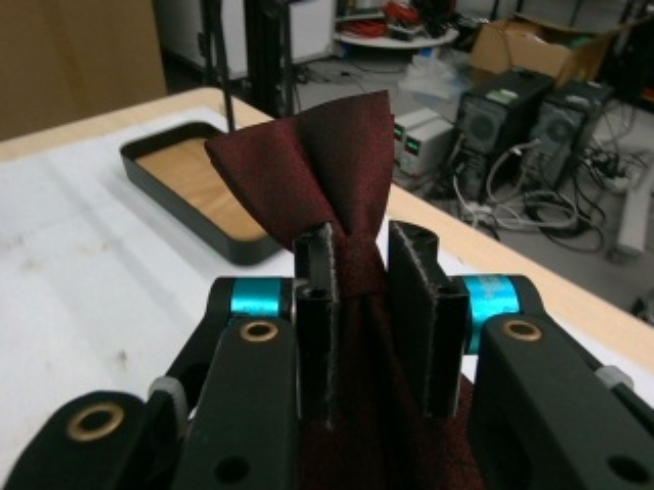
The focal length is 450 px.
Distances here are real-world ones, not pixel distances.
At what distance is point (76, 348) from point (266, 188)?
0.229 meters

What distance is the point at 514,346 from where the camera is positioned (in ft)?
0.214

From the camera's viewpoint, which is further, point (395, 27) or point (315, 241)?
point (395, 27)

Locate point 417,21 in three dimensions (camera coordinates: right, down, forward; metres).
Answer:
(0.576, -1.423, 2.823)

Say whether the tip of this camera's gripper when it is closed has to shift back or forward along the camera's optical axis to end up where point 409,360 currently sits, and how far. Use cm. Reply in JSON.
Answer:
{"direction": "back", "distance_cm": 2.4}

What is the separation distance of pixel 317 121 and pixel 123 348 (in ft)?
0.749

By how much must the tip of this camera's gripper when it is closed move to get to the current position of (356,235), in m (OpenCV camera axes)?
(0.002, -0.009, 0.007)

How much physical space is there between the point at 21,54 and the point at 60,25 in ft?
0.568

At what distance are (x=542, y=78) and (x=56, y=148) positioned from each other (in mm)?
1632

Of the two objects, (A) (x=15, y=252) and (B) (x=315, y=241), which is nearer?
(B) (x=315, y=241)

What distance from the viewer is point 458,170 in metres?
1.612

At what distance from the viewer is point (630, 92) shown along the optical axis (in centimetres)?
238.9

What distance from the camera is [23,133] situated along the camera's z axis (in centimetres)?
171.7

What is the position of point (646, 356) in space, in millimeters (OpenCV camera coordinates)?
(224, 78, 315)

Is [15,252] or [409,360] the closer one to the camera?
[409,360]

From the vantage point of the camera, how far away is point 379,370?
98mm

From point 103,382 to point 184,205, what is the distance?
0.153 metres

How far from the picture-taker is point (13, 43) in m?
1.537

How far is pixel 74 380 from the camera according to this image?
26.8 cm

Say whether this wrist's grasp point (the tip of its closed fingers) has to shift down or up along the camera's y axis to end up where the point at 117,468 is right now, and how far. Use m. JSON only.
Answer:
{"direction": "down", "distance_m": 0.018}

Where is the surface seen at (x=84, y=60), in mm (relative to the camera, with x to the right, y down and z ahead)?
(-954, -729, 1712)

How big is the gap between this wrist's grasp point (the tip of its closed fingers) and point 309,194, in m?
0.028

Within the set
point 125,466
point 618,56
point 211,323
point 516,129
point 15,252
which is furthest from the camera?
point 618,56

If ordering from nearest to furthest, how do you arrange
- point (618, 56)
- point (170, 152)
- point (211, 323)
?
point (211, 323) < point (170, 152) < point (618, 56)

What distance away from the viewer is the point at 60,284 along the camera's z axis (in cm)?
32.7

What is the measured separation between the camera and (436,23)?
2918mm

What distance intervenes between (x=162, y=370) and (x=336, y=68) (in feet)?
8.866
